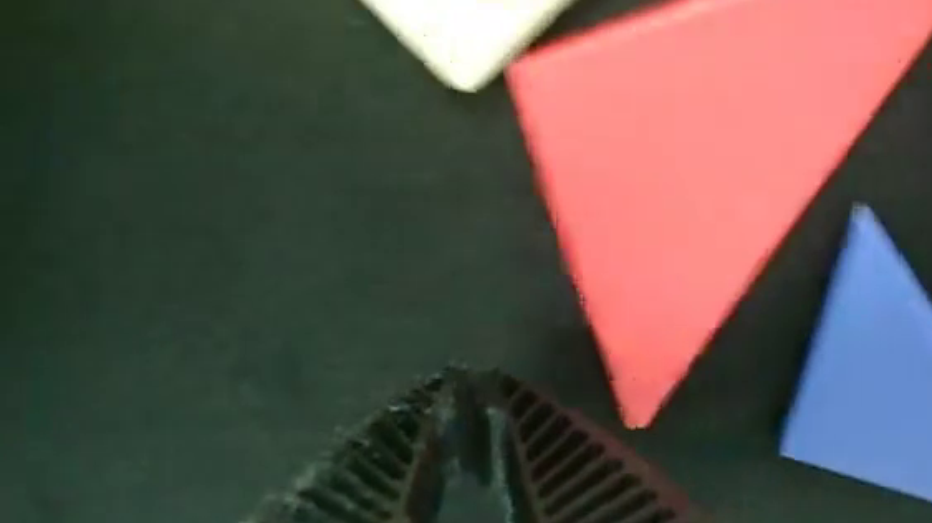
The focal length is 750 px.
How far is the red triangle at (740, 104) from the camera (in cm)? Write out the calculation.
Real size ≈ 4.1 cm
Endpoints: (622, 18), (832, 171)
Size in pixels = √((832 - 622)² + (171 - 18)²) = 260 px
Depth = focal length × real size / size in pixels = 750 × 4.1 / 260 = 11.8 cm
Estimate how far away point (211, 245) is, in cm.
12.7
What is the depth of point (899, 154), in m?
0.116
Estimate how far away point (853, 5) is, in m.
0.106
